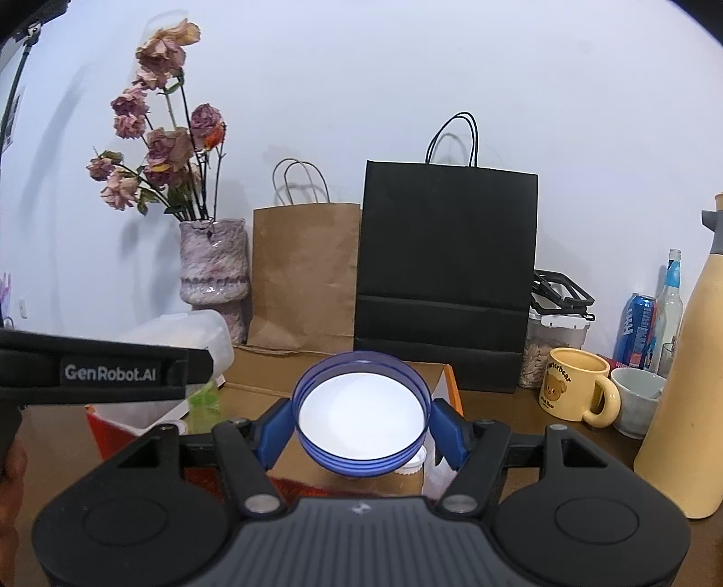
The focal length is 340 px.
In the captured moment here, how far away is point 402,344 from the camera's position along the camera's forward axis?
0.497m

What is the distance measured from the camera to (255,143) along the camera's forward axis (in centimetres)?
57.2

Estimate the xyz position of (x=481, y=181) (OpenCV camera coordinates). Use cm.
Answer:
(16.6, -20.4, 42.2)

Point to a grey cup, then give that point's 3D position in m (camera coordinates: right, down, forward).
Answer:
(640, 400), at (0.345, 0.092, 0.305)

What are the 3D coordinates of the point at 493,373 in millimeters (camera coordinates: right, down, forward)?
(196, 70, 476)

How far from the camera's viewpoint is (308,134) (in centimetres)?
54.9

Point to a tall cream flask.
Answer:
[687, 407]

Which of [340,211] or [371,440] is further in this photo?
[340,211]

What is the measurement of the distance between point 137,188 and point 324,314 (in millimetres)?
413

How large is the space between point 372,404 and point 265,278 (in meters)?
0.486

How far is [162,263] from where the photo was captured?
0.689m

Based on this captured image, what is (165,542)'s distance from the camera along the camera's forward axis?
0.040 meters

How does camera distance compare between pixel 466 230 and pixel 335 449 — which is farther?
pixel 466 230

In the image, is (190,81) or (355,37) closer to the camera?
(355,37)

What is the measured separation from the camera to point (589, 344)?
548mm

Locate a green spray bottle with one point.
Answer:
(204, 398)

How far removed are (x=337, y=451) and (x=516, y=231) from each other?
0.411 m

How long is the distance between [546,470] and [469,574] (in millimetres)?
38

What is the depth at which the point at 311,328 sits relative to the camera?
56.0 cm

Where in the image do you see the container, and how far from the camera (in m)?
(181, 339), 0.175 m

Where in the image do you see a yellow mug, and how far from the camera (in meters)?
(574, 386), 0.377 meters

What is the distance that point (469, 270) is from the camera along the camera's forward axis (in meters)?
0.453
